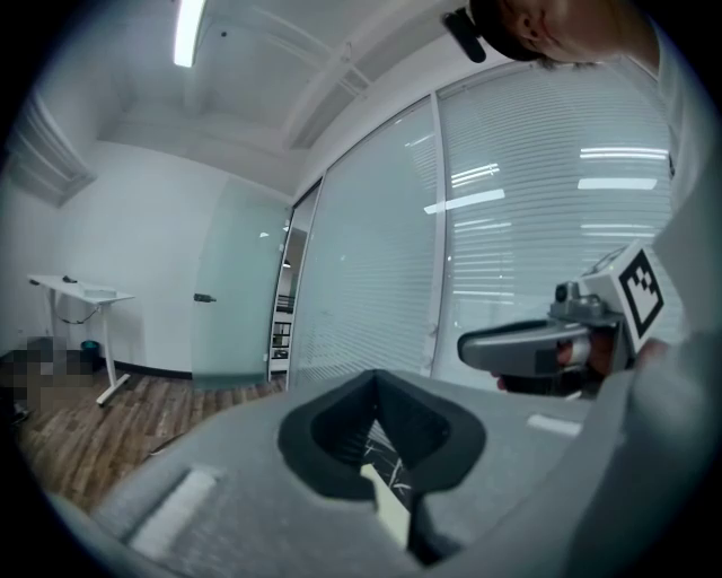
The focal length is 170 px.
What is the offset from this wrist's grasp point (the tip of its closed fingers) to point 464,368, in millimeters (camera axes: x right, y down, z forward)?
(258, 169, 289)

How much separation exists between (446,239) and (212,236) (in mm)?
2129

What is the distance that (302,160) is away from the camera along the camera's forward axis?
86.42 inches

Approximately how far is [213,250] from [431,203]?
2048 mm

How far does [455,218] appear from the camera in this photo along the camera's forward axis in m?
0.479

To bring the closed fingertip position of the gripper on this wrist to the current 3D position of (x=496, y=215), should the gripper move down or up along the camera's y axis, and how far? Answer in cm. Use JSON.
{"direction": "up", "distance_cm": 25.6}

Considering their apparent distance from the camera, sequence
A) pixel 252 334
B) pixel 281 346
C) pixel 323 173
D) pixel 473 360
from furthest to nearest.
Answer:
pixel 281 346
pixel 252 334
pixel 323 173
pixel 473 360

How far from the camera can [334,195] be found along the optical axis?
1.123 m

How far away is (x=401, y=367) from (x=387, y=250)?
1.437 feet

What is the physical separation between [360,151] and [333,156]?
453 mm

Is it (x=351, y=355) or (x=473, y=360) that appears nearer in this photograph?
(x=473, y=360)

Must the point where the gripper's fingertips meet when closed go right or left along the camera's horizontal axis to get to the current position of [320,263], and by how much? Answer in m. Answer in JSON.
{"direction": "left", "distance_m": 0.297}

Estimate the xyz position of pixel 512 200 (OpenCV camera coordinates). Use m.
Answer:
(0.412, -0.243, 0.360)

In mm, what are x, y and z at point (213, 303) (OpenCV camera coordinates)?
(-1605, 173, 1442)

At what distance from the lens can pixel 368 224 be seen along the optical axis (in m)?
0.781

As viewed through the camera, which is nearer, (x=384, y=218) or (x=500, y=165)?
(x=500, y=165)

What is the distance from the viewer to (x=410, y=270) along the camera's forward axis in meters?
0.573

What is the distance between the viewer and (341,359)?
77.4 centimetres

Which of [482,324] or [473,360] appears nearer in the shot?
[473,360]

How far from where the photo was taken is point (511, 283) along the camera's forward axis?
0.353 metres

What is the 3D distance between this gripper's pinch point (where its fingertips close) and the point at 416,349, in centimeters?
44.3

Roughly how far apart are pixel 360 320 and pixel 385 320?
13.6 cm

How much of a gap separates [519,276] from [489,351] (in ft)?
1.249

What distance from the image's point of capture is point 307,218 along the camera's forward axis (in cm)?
229.1

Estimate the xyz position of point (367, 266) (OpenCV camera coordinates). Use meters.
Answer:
(0.005, -0.086, 0.738)

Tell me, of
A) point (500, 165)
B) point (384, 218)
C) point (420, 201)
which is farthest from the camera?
point (384, 218)

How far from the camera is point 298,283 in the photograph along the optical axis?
130.2 cm
